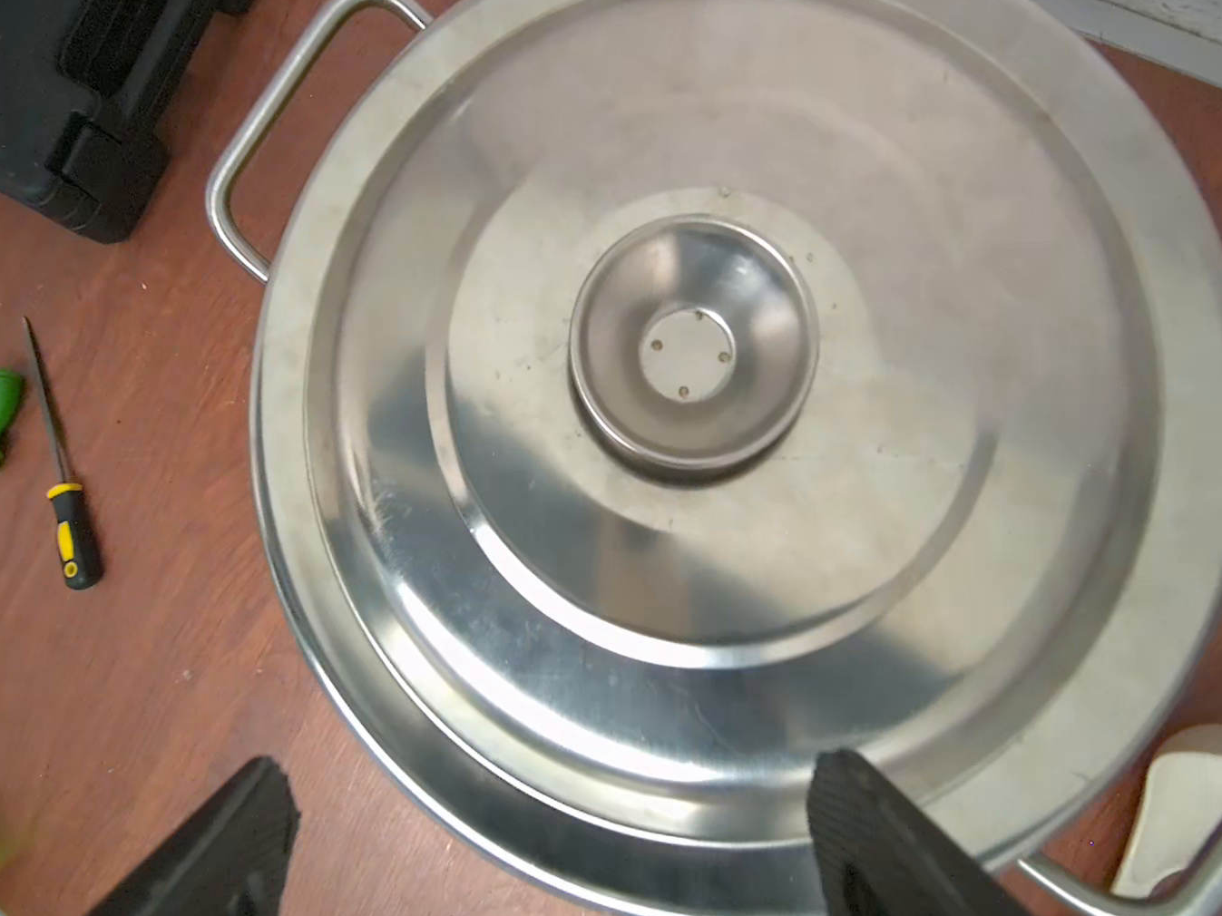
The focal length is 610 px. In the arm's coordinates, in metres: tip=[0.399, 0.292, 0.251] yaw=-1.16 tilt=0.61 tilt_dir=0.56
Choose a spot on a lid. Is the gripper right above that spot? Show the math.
Lid: pixel (764, 542)
Where the gripper would land: (587, 690)
Error right in the image ~ 0.046 m
Error up in the image ~ 0.036 m
Image right, in the arm's axes = (cos(yaw), sin(yaw)) = (cos(-1.16), sin(-1.16)) = (0.399, -0.917)
Image up, in the arm's axes = (-sin(yaw), cos(yaw)) = (0.917, 0.399)
Move = error right * image right + error up * image up = 0.046 * (0.399, -0.917) + 0.036 * (0.917, 0.399) = (0.051, -0.028) m
Target = tip + move = (0.399, 0.292) + (0.051, -0.028) = (0.450, 0.264) m
Length of the move = sqrt(0.051**2 + (-0.028)**2) = 0.058 m
Lined up (within 0.02 m)? 0.058 >= 0.02, so no
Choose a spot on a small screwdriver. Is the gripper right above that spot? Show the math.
Small screwdriver: pixel (81, 561)
Where the gripper would land: (587, 690)
Error right in the image ~ -0.303 m
Error up in the image ~ 0.022 m
Image right, in the arm's axes = (cos(yaw), sin(yaw)) = (cos(-1.16), sin(-1.16)) = (0.399, -0.917)
Image up, in the arm's axes = (-sin(yaw), cos(yaw)) = (0.917, 0.399)
Move = error right * image right + error up * image up = -0.303 * (0.399, -0.917) + 0.022 * (0.917, 0.399) = (-0.101, 0.287) m
Target = tip + move = (0.399, 0.292) + (-0.101, 0.287) = (0.298, 0.579) m
Length of the move = sqrt((-0.101)**2 + 0.287**2) = 0.304 m
Lined up (within 0.02 m)? 0.304 >= 0.02, so no
